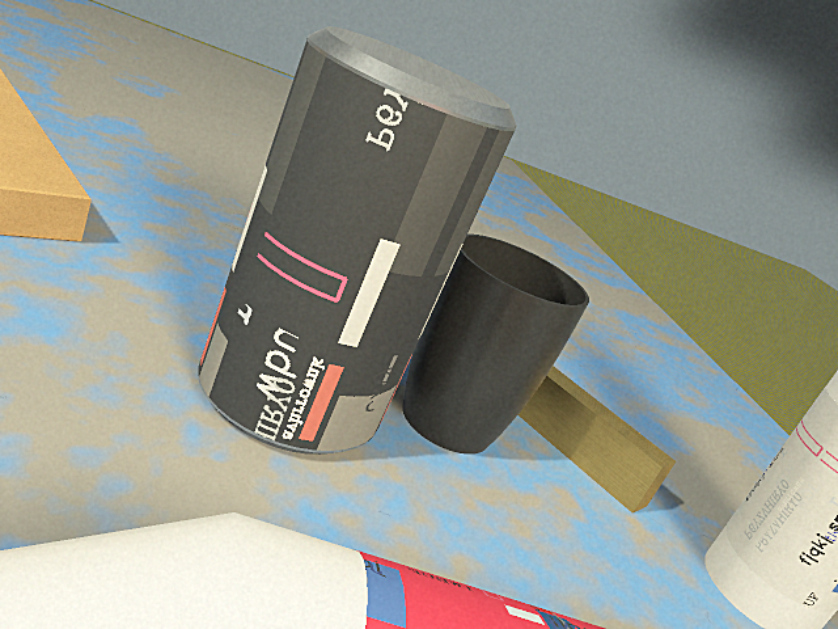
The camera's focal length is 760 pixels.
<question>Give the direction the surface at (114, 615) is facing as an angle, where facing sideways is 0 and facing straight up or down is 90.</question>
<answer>62°</answer>
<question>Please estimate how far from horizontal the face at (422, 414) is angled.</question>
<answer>76°</answer>
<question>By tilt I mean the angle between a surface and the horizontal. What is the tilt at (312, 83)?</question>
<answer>90°</answer>
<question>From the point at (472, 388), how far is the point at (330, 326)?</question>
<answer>3 inches</answer>
